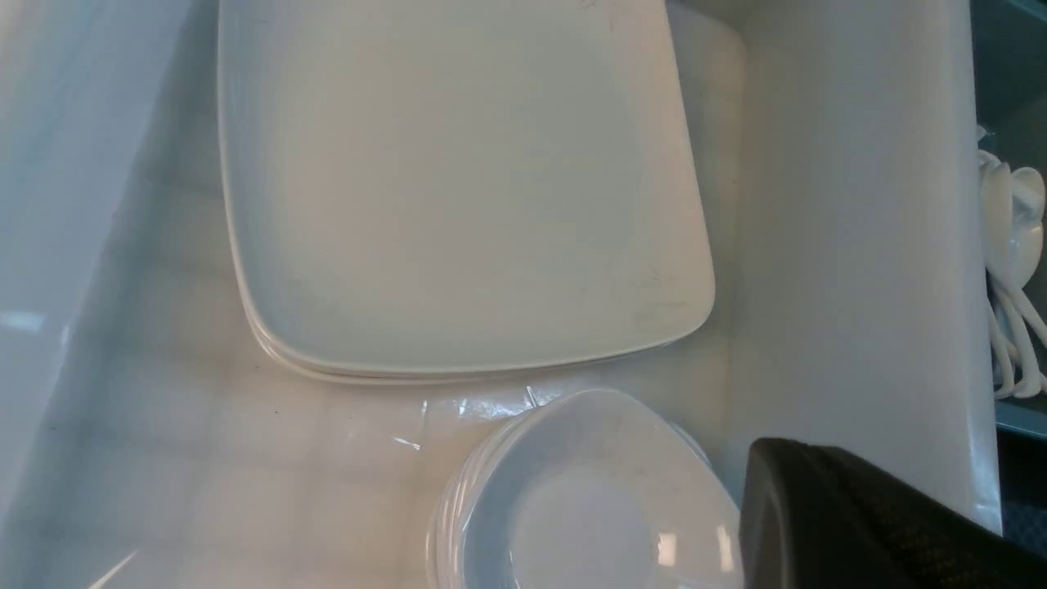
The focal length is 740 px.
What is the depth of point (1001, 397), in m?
0.455
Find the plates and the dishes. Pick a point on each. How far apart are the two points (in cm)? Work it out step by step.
Plates: at (459, 189), depth ≈ 37.2 cm
Dishes: at (590, 491), depth ≈ 33.9 cm
Gap across the image ≈ 15.7 cm
Depth gap = 37.2 − 33.9 = 3.3 cm
Distance = √(gap across the image² + depth gap²) = √(15.7² + 3.3²) = 16.0 cm
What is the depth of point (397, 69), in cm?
37.3
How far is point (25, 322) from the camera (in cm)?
31.0
